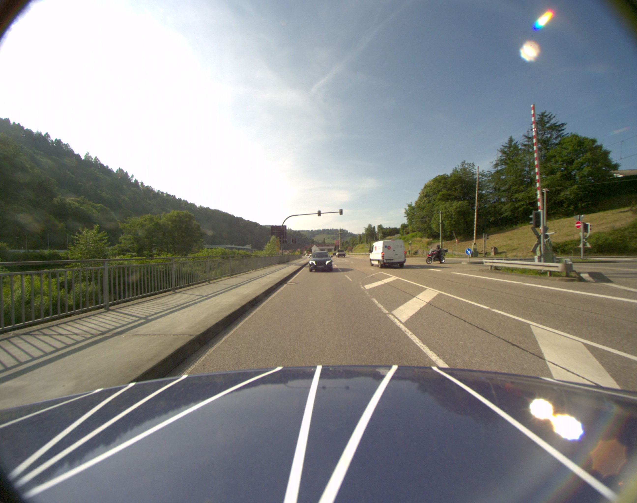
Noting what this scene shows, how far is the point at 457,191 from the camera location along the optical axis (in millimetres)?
51465

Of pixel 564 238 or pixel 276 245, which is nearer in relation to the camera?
pixel 276 245

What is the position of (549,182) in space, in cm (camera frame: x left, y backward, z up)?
(-4106, -3993, 1269)

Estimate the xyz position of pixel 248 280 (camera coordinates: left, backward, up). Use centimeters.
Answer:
(387, -1208, -142)

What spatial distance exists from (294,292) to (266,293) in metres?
1.44

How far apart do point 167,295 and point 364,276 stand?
392 inches

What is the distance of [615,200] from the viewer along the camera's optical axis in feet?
123

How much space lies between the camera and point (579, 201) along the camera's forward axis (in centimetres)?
3912

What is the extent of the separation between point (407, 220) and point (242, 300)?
67.4 m

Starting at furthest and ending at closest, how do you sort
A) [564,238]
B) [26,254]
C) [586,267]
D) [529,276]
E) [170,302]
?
[26,254], [564,238], [586,267], [529,276], [170,302]

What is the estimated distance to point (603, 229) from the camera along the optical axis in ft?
91.2

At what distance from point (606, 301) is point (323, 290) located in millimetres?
8141

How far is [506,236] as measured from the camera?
1498 inches

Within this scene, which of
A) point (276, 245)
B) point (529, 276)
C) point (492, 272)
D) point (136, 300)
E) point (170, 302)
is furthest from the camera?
point (276, 245)

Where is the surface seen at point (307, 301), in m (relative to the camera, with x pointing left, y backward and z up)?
(0.41, -7.65, -1.62)

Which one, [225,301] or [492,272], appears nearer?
[225,301]

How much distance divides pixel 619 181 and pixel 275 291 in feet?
206

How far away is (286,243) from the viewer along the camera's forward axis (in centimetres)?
3076

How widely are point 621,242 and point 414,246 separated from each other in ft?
105

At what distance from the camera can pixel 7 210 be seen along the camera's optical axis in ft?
246

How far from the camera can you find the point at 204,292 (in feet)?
25.6

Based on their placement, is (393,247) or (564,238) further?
(564,238)

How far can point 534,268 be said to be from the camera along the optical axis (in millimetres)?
9797
